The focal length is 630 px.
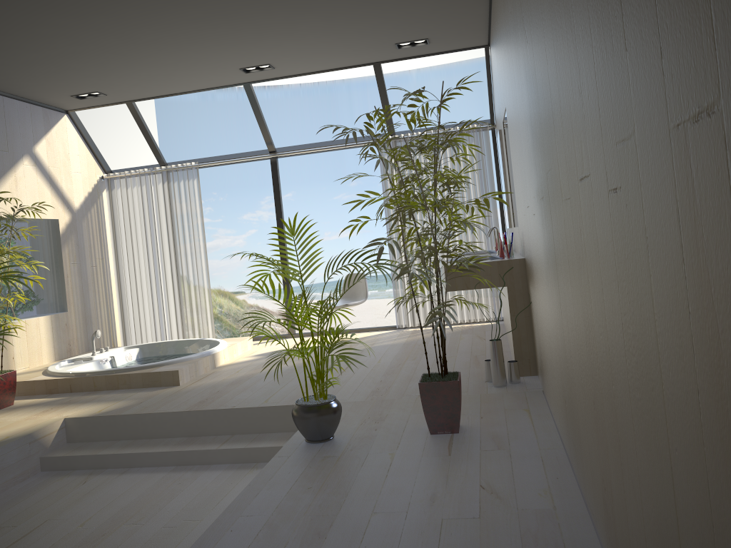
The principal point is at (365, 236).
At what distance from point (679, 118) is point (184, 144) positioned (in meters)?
16.6

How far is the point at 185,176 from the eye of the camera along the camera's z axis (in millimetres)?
7239

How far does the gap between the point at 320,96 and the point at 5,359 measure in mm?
12898

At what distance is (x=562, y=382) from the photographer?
2.57 m

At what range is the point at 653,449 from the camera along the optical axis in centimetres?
112

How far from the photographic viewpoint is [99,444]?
420 centimetres

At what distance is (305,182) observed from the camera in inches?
683

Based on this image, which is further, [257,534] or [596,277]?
[257,534]

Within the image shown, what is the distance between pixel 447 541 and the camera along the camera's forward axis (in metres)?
2.03

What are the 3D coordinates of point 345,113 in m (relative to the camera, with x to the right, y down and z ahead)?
(-0.54, -3.37, 17.42)

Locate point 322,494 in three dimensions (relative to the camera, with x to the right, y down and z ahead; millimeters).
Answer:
(-173, 1033, 2528)

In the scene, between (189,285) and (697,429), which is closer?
(697,429)

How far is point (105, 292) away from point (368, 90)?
37.9ft

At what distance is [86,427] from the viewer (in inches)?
169

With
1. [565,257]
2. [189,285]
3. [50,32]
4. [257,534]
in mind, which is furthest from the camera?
[189,285]

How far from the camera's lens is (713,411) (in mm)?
784

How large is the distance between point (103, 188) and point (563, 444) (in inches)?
247

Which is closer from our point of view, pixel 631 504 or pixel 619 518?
pixel 631 504

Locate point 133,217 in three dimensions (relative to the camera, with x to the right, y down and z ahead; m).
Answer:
(-2.71, -0.21, 7.40)

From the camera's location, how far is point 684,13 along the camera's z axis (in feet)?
2.43

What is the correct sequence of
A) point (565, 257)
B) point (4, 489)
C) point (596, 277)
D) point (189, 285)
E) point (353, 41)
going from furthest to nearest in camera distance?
point (189, 285), point (353, 41), point (4, 489), point (565, 257), point (596, 277)

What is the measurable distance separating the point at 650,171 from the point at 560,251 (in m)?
1.28

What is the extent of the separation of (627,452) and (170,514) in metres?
2.53
